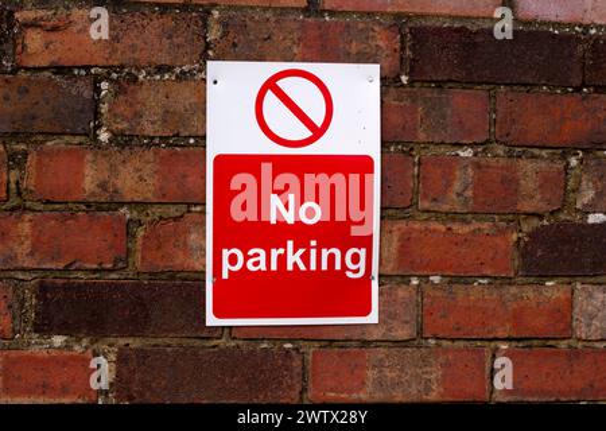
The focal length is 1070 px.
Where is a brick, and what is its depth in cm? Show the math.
Position in the image: (306, 41)
Edges: (210, 34), (399, 46)
Apparent size = √((399 − 210)² + (46 − 34)²) = 189 px
Real size ≈ 21.3 cm
Depth = focal length × real size ÷ apparent size = 1070 × 21.3 ÷ 189 = 120.6 cm
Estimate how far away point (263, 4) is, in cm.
120.1
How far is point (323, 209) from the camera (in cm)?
120.5
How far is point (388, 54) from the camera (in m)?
1.211
